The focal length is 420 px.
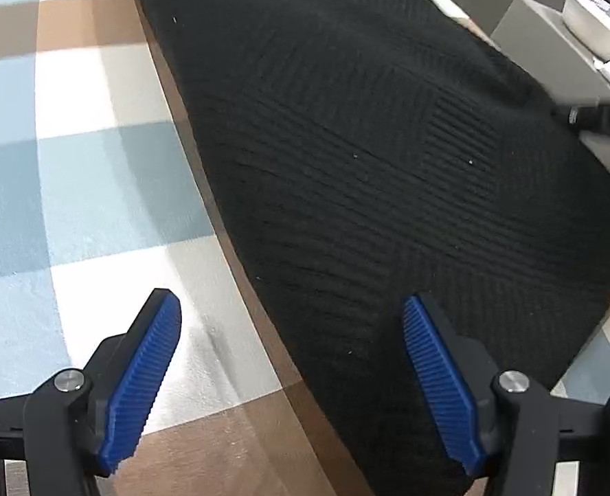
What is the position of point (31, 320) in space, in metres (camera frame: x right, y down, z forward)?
(-0.100, 0.030, 0.132)

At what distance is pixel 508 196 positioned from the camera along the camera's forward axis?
20.8cm

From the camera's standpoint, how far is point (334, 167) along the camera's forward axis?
16.8cm

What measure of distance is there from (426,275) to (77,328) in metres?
0.133

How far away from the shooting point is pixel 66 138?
0.175 metres

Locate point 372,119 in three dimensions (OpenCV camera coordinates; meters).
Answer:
(0.033, -0.061, 0.194)

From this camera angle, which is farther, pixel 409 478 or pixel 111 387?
pixel 409 478

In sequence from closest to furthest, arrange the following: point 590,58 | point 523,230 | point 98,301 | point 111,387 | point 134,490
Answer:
point 111,387 < point 134,490 < point 98,301 < point 523,230 < point 590,58

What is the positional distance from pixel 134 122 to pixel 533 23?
1.920 ft

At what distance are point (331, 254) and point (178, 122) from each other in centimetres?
11.5

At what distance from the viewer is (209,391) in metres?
0.146

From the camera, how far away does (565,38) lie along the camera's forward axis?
0.455 metres

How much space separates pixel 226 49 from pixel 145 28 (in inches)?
3.98

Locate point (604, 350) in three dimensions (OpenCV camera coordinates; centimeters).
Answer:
(20.7, 8.0, 23.6)

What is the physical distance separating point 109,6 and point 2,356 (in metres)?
0.240

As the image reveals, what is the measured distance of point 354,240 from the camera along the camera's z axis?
0.507ft

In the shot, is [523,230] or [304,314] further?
[523,230]

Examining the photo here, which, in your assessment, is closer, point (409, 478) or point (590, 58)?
point (409, 478)

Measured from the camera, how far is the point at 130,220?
0.552 ft

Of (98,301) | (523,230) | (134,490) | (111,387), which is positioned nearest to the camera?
(111,387)

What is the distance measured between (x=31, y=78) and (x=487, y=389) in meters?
0.246

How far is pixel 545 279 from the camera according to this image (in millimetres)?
187

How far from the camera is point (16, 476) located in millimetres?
100
